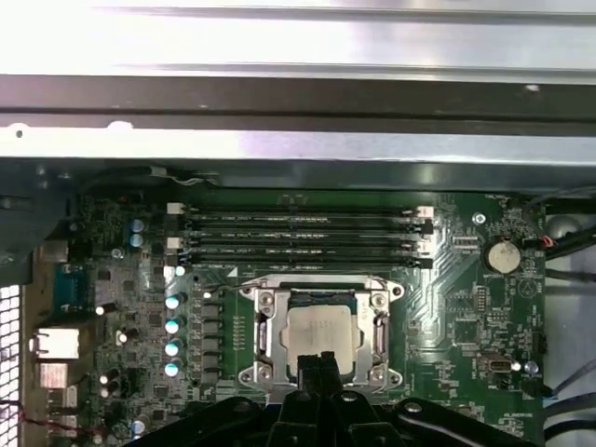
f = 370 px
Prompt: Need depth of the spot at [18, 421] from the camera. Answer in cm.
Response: The spot at [18, 421] sits about 19.4 cm away.

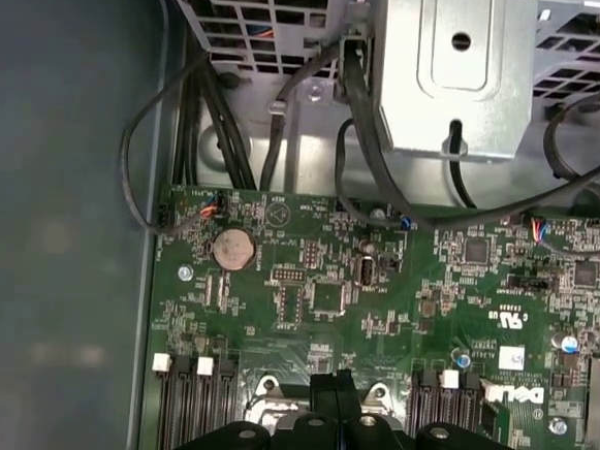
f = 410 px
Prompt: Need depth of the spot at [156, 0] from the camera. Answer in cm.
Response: The spot at [156, 0] sits about 18.9 cm away.

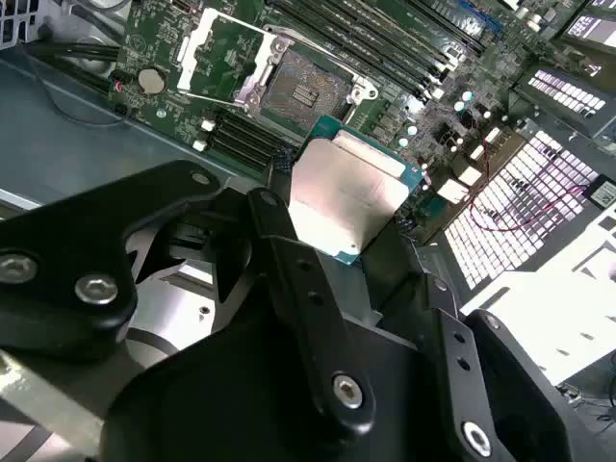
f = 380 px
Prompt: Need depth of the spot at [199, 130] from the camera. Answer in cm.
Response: The spot at [199, 130] sits about 33.1 cm away.

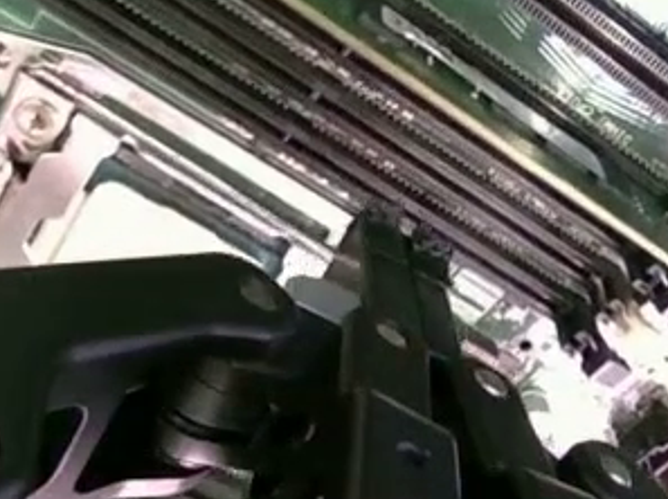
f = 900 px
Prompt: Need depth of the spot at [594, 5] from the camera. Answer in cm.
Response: The spot at [594, 5] sits about 15.1 cm away.

